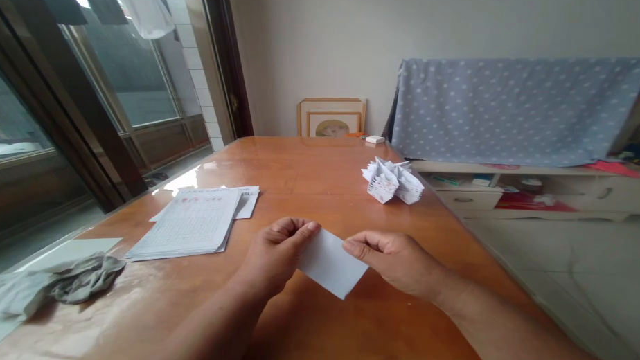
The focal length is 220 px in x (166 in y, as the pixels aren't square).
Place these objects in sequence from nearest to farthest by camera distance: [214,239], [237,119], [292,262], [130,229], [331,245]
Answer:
[292,262], [331,245], [214,239], [130,229], [237,119]

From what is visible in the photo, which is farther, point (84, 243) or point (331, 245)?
point (84, 243)

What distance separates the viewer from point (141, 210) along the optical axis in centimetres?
54.8

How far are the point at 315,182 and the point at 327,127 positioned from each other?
1.08m

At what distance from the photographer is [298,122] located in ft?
5.22

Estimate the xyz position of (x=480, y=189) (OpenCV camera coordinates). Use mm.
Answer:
(1097, 83, 1532)

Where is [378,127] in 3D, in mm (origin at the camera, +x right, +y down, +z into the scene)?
(416, -511, 1555)

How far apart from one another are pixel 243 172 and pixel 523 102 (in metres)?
1.66

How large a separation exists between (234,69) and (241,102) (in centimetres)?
23.6

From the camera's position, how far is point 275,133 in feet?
5.32

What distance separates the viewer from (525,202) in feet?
5.56

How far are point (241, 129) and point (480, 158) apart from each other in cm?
168.2

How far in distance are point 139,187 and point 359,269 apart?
30.47 inches

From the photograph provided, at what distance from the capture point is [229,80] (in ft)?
3.98

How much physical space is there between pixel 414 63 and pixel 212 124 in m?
1.33

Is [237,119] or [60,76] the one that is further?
[237,119]

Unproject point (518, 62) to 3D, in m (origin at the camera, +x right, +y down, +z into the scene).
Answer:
(1.050, -0.827, 1.121)

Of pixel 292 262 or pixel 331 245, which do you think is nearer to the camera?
pixel 292 262

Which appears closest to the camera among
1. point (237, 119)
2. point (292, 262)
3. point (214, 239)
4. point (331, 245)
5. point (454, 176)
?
point (292, 262)

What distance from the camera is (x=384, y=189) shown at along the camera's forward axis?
529mm

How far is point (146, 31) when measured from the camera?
1667 mm

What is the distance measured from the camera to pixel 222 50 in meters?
1.10

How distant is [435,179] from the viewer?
158.0 centimetres
